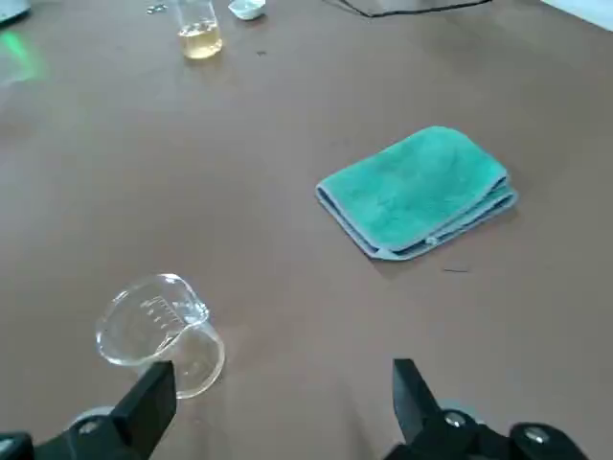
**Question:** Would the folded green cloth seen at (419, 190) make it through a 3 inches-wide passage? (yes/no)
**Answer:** no

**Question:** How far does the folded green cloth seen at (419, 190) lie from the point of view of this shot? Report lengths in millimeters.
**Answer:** Somewhere near 330 millimeters.

